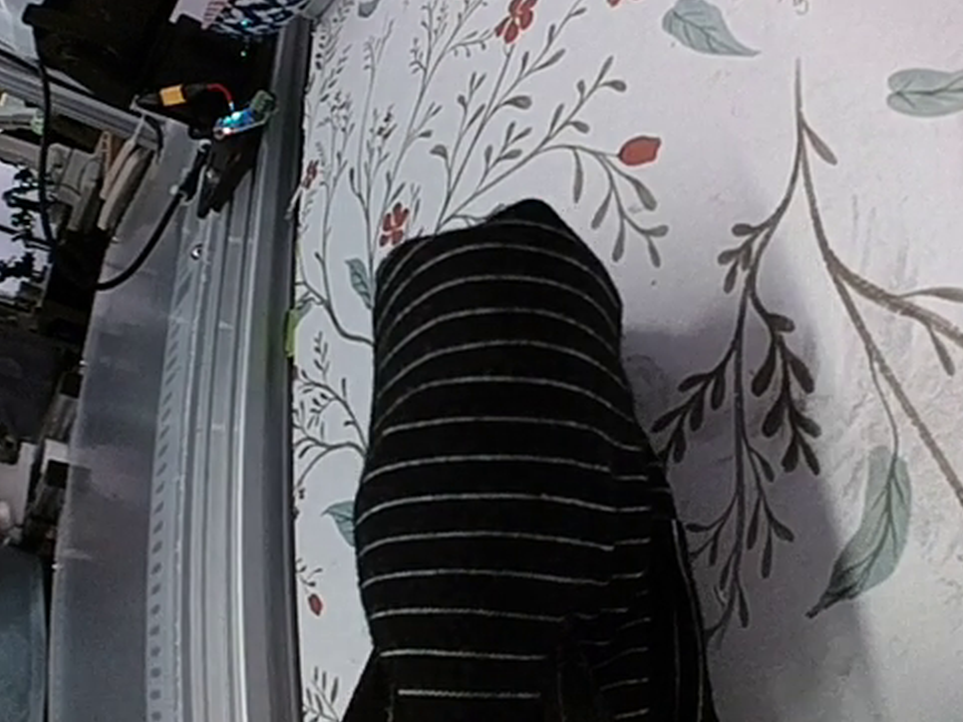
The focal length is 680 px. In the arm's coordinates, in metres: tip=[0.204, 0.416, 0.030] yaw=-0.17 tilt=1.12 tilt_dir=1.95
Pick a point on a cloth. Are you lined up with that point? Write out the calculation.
Cloth: pixel (521, 557)
Spot straight below the gripper: (479, 667)
Error right in the picture ~ 0.022 m
Error up in the picture ~ 0.015 m
Picture right, in the arm's axes = (cos(yaw), sin(yaw)) = (cos(-0.17), sin(-0.17)) = (0.986, -0.169)
Picture up, in the arm's axes = (-sin(yaw), cos(yaw)) = (0.169, 0.986)
Move = error right * picture right + error up * picture up = 0.022 * (0.986, -0.169) + 0.015 * (0.169, 0.986) = (0.024, 0.011) m
Goal = tip + move = (0.204, 0.416) + (0.024, 0.011) = (0.228, 0.427) m
Distance to move = sqrt(0.024**2 + 0.011**2) = 0.026 m
Lined up (within 0.02 m)? 0.026 >= 0.02, so no
